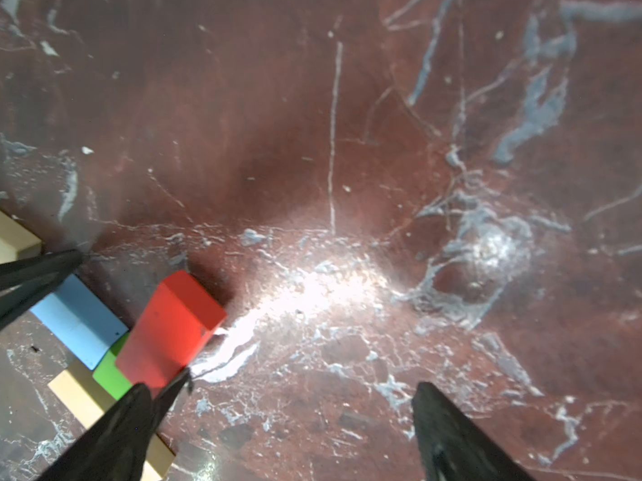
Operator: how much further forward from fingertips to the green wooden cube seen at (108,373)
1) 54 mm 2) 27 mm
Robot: 1)
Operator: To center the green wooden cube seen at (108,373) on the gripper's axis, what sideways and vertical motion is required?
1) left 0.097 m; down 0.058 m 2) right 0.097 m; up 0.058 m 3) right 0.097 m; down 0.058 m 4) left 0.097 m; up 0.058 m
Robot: 1)
